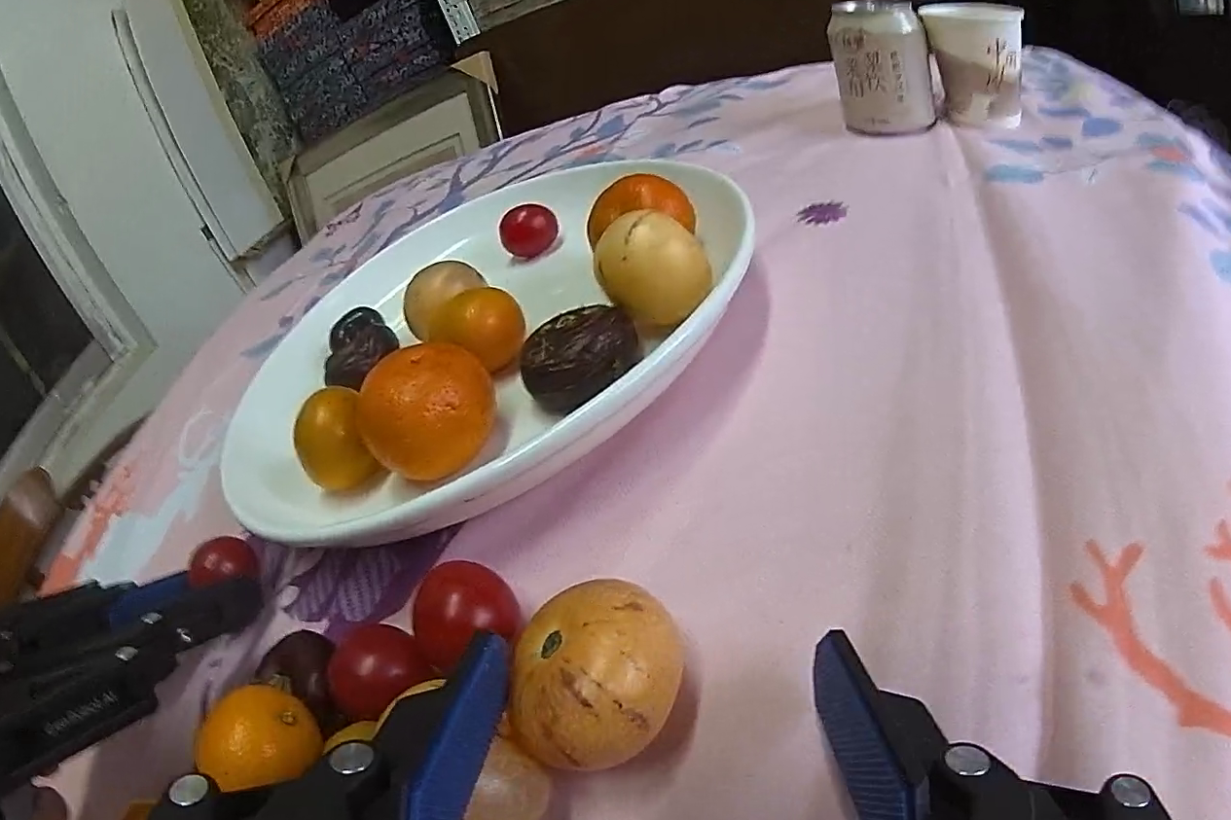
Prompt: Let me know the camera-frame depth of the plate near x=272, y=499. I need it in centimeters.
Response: approximately 20.4 cm

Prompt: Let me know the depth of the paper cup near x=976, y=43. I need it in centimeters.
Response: approximately 25.3 cm

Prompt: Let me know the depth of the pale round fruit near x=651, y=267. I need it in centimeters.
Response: approximately 18.7 cm

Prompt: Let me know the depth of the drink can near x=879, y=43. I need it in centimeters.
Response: approximately 27.2 cm

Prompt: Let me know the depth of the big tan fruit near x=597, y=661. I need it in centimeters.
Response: approximately 11.0 cm

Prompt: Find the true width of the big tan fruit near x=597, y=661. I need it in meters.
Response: approximately 0.034 m

